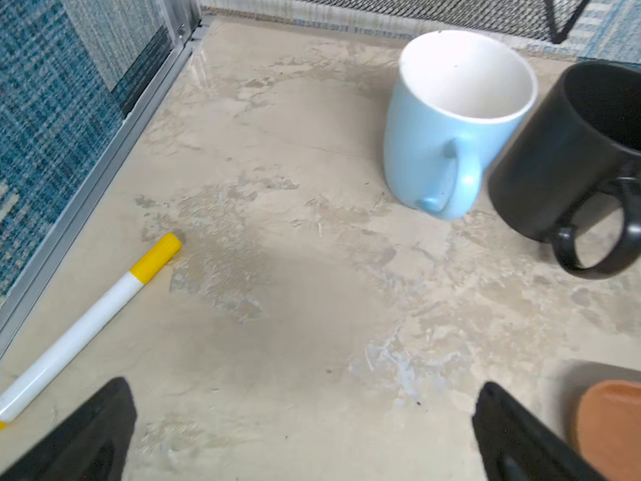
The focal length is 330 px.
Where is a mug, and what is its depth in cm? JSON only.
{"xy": [465, 90], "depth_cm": 24.3}
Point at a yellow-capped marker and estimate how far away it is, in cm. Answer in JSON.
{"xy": [56, 358], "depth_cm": 20.2}
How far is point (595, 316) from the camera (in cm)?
23.1
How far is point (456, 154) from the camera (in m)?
0.19
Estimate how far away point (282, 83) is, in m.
0.36
